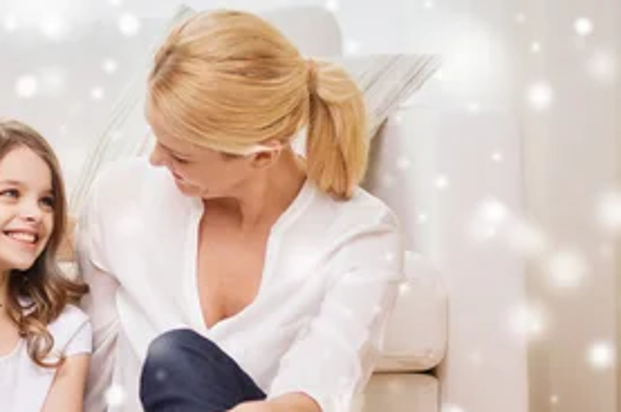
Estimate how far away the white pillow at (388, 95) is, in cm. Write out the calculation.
Opposite edges: (337, 64), (440, 64)
True span ≈ 14.2 cm
Apparent span = 440 - 337 = 103 px
Focal length ≈ 3200 px
Distance from the camera = focal length × true span / apparent span = 3200 × 14.2 / 103 = 441.2 cm
